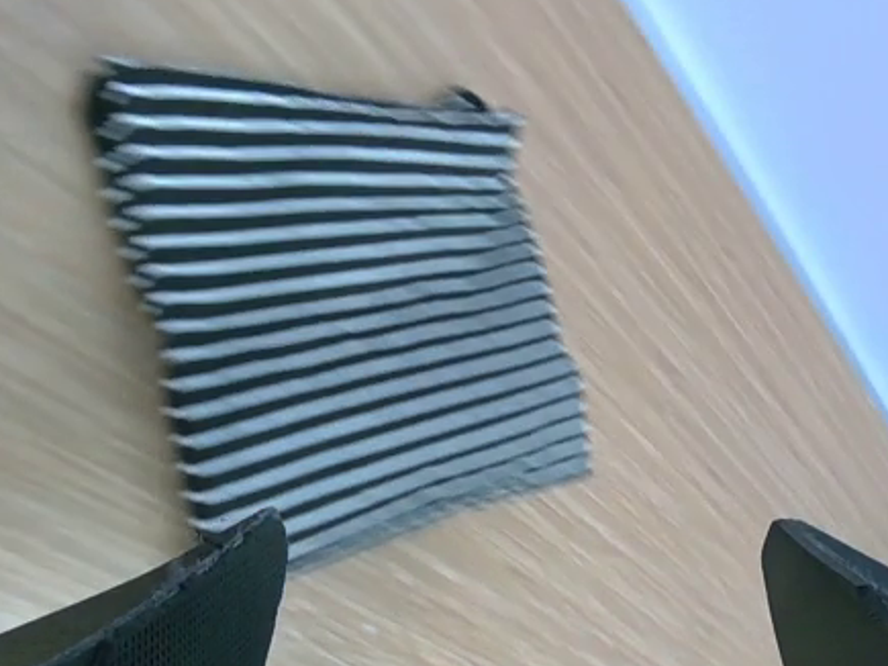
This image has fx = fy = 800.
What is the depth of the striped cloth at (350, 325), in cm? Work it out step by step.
Physical size ~ 17.7 cm
Edges: (296, 88), (398, 532)
Apparent size = sqrt((398 - 296)**2 + (532 - 88)**2) = 456 px
Distance = focal length * physical size / apparent size = 800 * 17.7 / 456 = 31.1 cm
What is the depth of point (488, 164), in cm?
36.2
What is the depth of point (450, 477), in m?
0.344
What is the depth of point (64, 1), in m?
0.263
